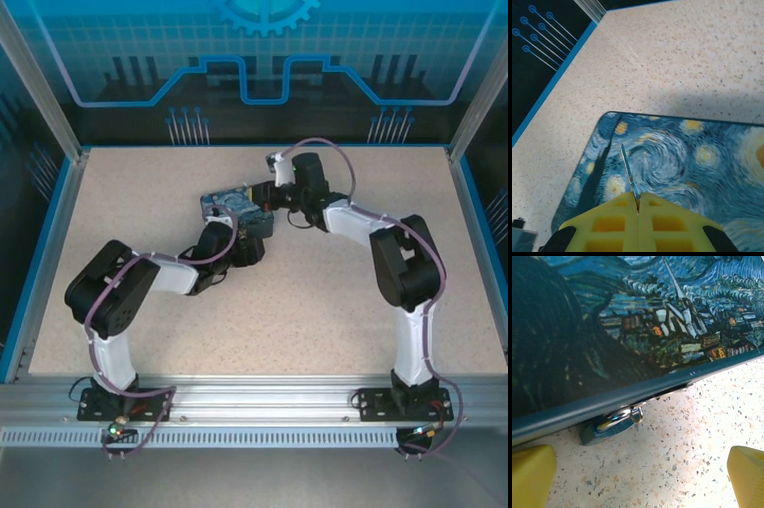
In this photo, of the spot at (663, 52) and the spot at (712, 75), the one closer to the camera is the spot at (712, 75).
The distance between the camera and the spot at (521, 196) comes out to 38.7 centimeters.
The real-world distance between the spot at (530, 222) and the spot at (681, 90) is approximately 31.9 centimeters.
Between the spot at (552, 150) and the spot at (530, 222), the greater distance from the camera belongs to the spot at (552, 150).
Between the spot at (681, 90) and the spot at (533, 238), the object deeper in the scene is the spot at (681, 90).
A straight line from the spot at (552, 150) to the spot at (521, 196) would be 10.5 centimeters long.
